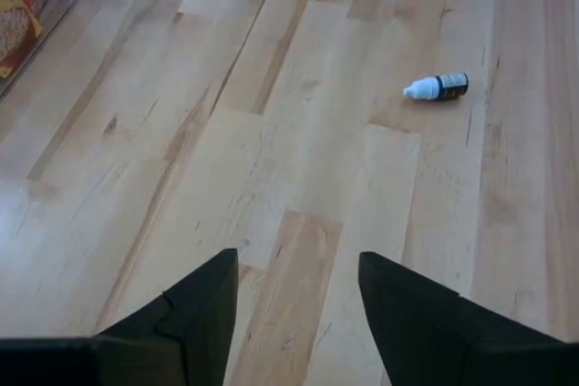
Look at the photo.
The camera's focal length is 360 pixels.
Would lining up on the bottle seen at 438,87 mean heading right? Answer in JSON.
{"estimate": true}
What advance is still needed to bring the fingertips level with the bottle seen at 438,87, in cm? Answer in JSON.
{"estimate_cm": 20.3}
